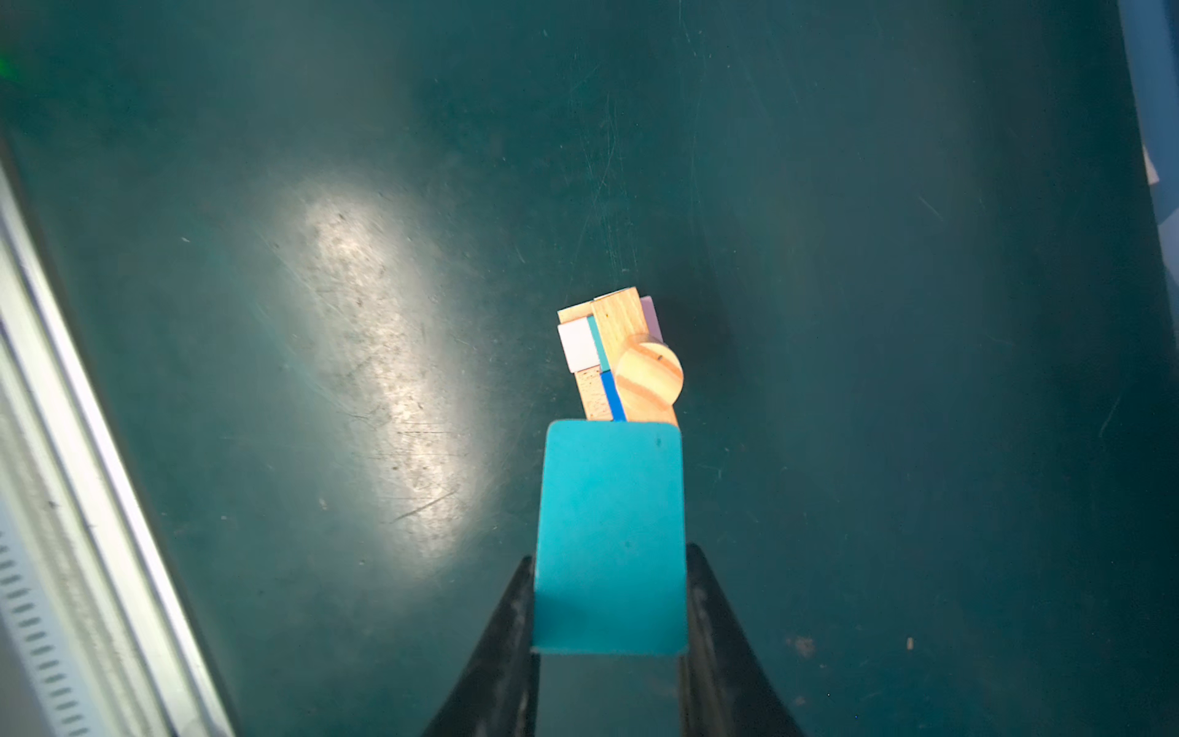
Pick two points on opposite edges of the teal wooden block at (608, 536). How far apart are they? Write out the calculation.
Physical size ≈ 2.9 cm
Edge pixels: (538, 536), (685, 538)
Apparent size = sqrt((685 - 538)^2 + (538 - 536)^2) = 147 px
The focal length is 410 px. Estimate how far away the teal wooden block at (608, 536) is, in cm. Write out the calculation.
Distance from the camera = focal length * physical size / apparent size = 410 * 2.9 / 147 = 8.1 cm
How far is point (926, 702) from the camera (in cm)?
30.2
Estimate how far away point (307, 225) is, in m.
0.283
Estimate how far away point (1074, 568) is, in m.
0.291
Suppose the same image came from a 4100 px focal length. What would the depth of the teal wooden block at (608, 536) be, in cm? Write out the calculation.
Distance from the camera = focal length * physical size / apparent size = 4100 * 2.9 / 147 = 80.9 cm
